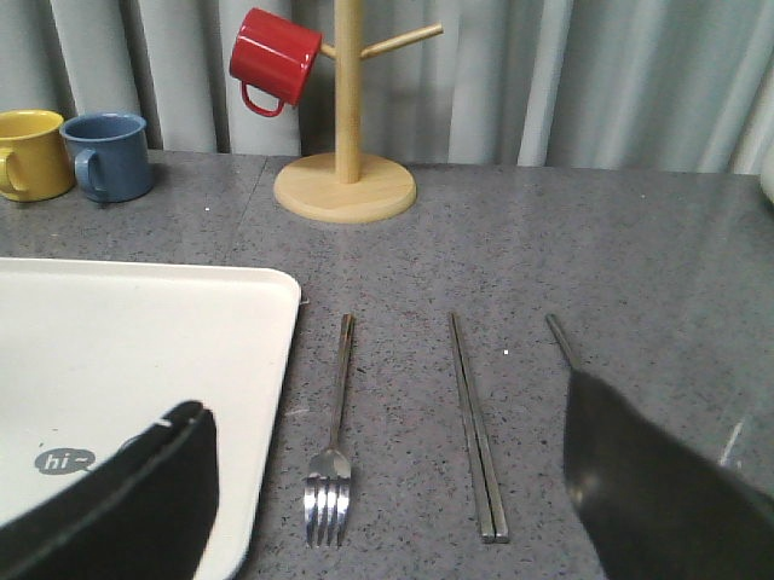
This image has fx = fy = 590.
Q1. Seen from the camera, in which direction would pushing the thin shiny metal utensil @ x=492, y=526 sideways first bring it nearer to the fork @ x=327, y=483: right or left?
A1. Left.

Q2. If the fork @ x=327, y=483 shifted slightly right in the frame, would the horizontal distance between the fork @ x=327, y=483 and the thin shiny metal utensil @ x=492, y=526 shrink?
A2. Yes.

